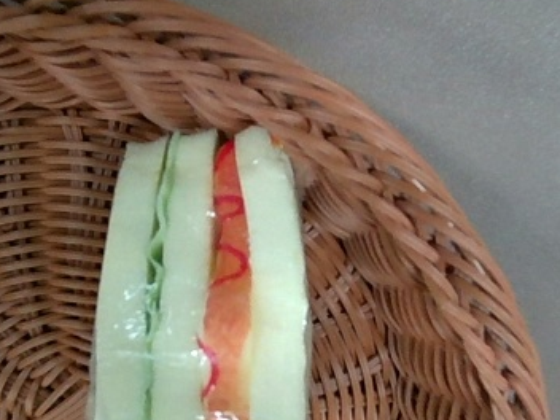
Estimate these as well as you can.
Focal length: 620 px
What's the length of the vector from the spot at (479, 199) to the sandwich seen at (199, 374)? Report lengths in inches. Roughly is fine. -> About 4 in.
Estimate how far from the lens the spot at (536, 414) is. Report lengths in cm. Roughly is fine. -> About 16 cm.
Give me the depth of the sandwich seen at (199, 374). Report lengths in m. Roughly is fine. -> About 0.13 m.
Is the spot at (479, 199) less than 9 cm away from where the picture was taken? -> Nope.
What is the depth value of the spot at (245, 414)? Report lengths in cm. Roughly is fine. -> About 12 cm.
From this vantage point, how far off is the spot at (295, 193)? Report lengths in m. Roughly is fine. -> About 0.15 m.
